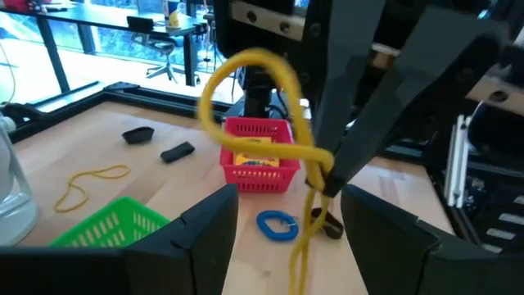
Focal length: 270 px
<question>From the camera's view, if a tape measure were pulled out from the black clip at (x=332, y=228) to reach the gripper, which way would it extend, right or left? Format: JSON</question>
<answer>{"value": "left"}</answer>
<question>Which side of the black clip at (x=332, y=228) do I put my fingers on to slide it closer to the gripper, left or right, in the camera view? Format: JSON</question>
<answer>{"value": "right"}</answer>
